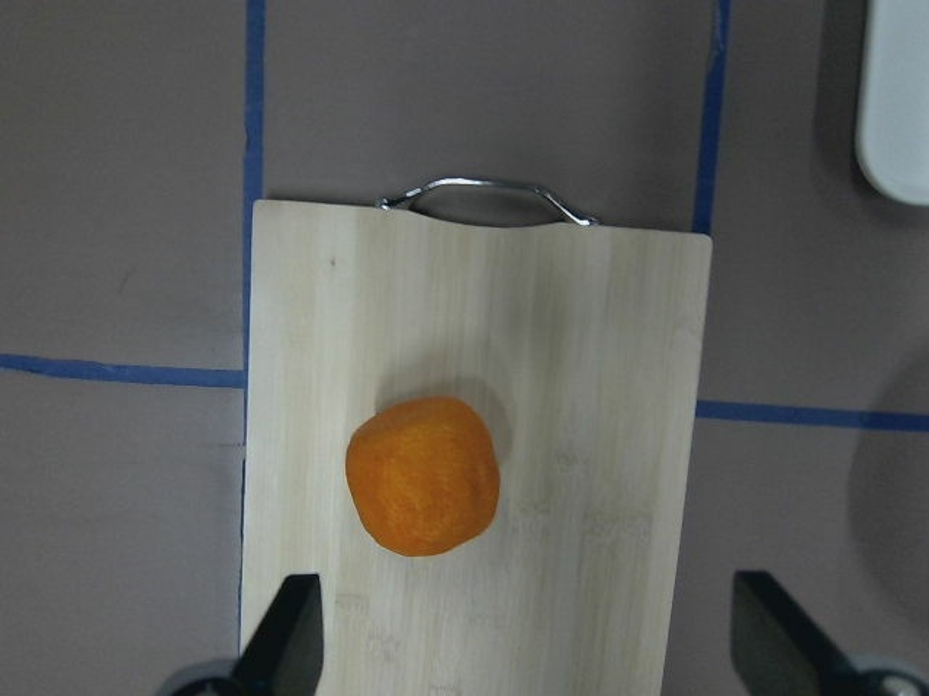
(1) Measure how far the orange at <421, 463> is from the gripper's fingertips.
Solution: 120mm
